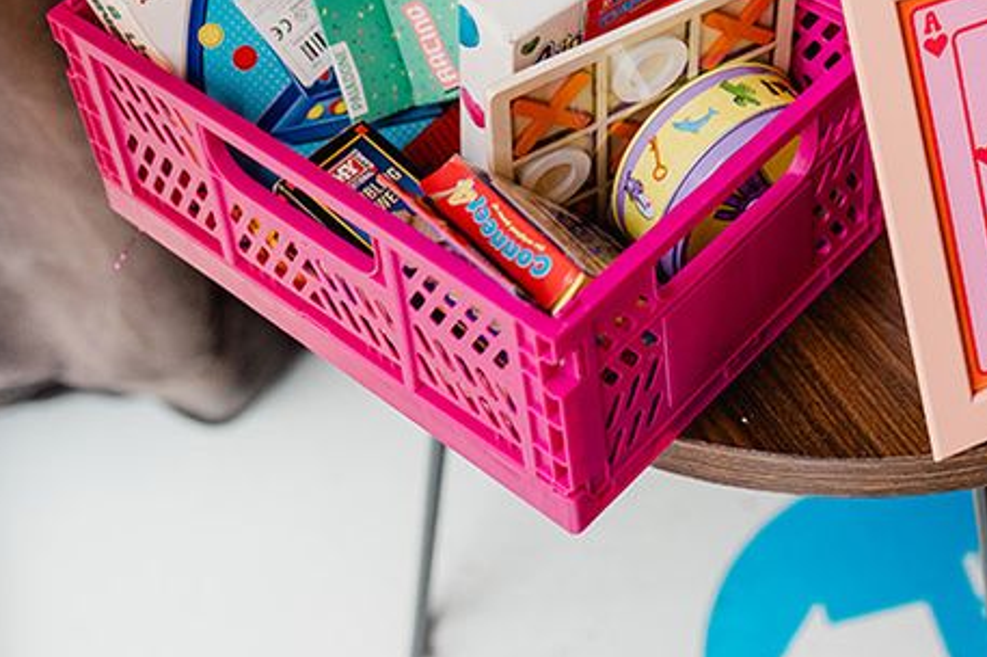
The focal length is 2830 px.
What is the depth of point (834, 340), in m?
1.025
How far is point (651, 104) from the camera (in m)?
1.014
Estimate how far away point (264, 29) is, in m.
1.038
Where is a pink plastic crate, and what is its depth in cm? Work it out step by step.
Pixel: (452, 310)
Edge pixels: (109, 193), (815, 297)
Size in the image = sqrt((815 - 109)**2 + (297 - 193)**2) = 714 px
Physical size ~ 24.8 cm
Distance = focal length * physical size / size in the image = 2830 * 24.8 / 714 = 98.3 cm
